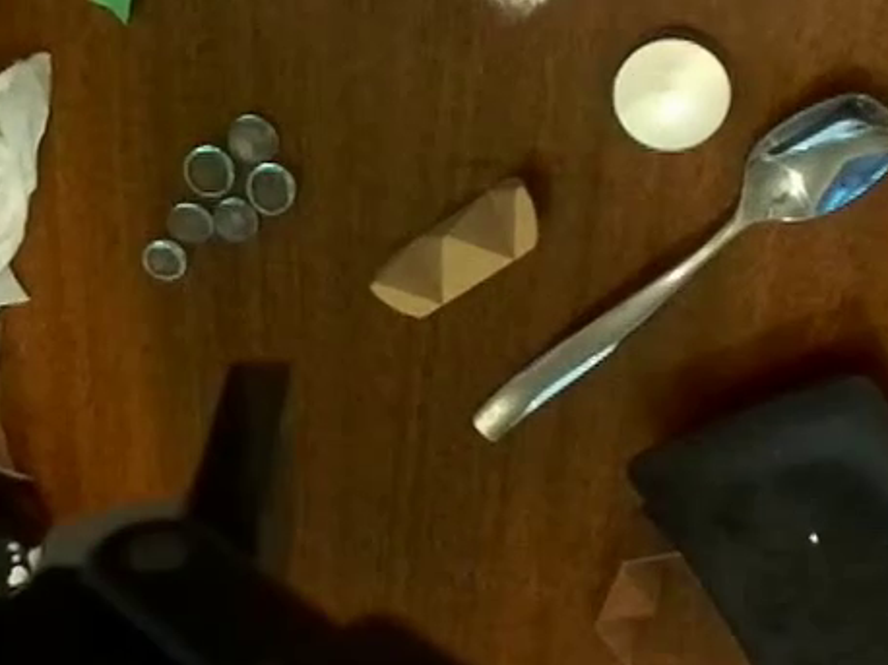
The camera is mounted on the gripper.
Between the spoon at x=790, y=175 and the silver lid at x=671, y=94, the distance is 2 inches.
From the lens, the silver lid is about 20 inches away.
